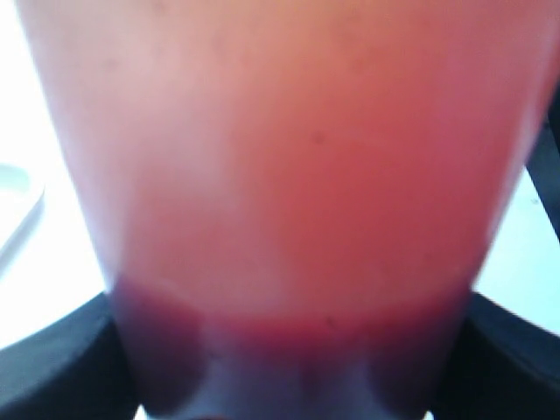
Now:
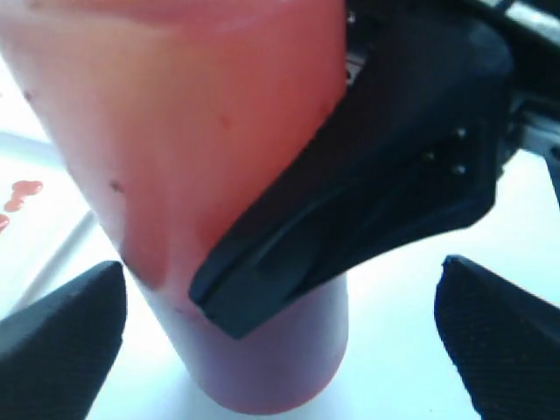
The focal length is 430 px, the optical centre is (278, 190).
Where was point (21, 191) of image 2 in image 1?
out of view
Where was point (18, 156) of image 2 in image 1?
out of view
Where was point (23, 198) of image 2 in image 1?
out of view
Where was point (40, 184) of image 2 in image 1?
out of view
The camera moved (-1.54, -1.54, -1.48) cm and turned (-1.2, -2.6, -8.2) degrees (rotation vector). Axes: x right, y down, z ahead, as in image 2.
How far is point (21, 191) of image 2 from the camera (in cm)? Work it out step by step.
Match in image 1: out of view, so can't triangulate
Depth by eye ~ 24.9 cm
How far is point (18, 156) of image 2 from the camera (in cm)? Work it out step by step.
Match in image 1: out of view, so can't triangulate
Depth by eye ~ 26.8 cm
